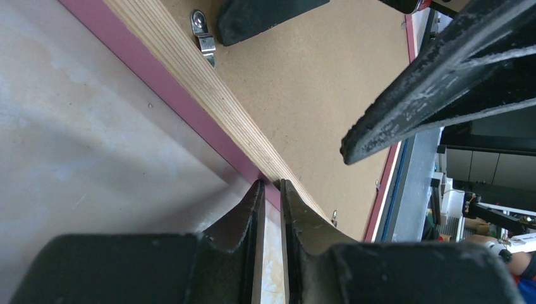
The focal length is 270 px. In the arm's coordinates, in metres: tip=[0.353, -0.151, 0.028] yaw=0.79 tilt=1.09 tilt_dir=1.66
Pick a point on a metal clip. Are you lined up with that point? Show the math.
Metal clip: pixel (207, 44)
Spot straight below the gripper: (272, 187)
Error right in the picture ~ -0.039 m
Error up in the picture ~ 0.068 m
Picture right, in the arm's axes = (cos(yaw), sin(yaw)) = (cos(0.79), sin(0.79)) = (0.704, 0.710)
Picture up, in the arm's axes = (-sin(yaw), cos(yaw)) = (-0.710, 0.704)
Move = error right * picture right + error up * picture up = -0.039 * (0.704, 0.710) + 0.068 * (-0.710, 0.704) = (-0.076, 0.020) m
Goal = tip + move = (0.353, -0.151) + (-0.076, 0.020) = (0.277, -0.131) m
Length of the move = sqrt((-0.076)**2 + 0.020**2) = 0.079 m
Lined up (within 0.02 m)? 0.079 >= 0.02, so no
